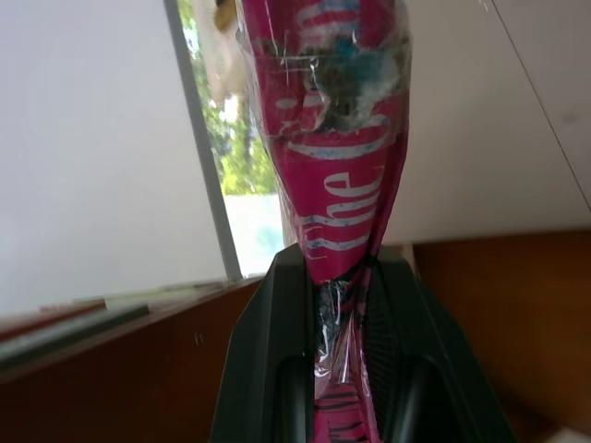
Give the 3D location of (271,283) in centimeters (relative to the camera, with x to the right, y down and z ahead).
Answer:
(-0.5, 1.2, 7.2)

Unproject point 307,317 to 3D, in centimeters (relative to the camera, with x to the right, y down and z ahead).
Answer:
(0.2, 1.7, 6.5)

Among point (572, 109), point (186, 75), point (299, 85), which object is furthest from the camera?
point (186, 75)

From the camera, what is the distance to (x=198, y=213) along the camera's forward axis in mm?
763

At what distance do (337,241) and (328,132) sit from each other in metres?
0.02

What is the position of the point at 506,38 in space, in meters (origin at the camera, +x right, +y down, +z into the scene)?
(0.162, -0.142, 0.274)

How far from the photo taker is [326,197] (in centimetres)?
6.4

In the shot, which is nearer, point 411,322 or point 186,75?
point 411,322

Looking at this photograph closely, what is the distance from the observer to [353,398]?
0.290ft

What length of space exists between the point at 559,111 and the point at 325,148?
271 millimetres

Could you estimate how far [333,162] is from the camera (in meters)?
0.06

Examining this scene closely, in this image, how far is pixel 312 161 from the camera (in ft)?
0.20

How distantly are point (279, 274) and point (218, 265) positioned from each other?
0.70m

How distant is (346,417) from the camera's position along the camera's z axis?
0.09 meters

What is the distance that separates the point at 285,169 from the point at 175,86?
810 millimetres

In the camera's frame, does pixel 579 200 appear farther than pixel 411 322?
Yes

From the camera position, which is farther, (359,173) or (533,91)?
(533,91)

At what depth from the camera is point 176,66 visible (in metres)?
0.79

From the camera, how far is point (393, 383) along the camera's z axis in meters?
0.06

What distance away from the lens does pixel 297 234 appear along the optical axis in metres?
0.07

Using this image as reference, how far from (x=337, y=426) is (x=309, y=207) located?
0.06 m

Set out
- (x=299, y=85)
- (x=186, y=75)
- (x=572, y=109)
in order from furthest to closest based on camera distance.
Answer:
(x=186, y=75), (x=572, y=109), (x=299, y=85)
